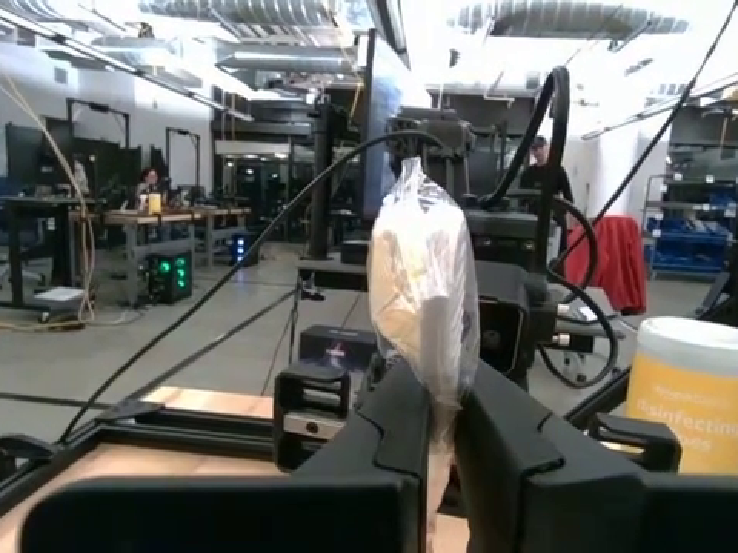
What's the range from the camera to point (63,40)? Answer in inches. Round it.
195 in
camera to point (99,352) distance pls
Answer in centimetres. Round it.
341 cm
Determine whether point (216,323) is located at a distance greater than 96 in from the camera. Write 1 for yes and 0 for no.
1
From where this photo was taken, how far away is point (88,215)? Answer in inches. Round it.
169 in
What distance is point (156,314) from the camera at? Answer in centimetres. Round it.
443 cm
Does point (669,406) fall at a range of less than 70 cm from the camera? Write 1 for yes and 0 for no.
1
